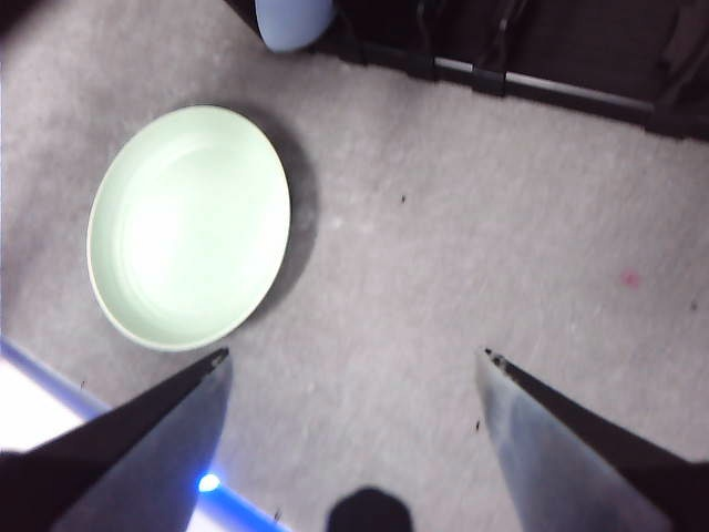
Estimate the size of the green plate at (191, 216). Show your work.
Real size ≈ 20.2 cm
Edge pixels: (188, 108), (188, 348)
Size in pixels = 348 − 108 = 240 px
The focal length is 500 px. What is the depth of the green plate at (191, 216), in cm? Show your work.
Distance = focal length × real size / size in pixels = 500 × 20.2 / 240 = 42.1 cm
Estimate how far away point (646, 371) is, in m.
0.304
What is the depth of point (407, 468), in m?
0.344
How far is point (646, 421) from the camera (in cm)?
30.0
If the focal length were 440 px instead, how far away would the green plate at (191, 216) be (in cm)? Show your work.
Distance = focal length × real size / size in pixels = 440 × 20.2 / 240 = 37.0 cm
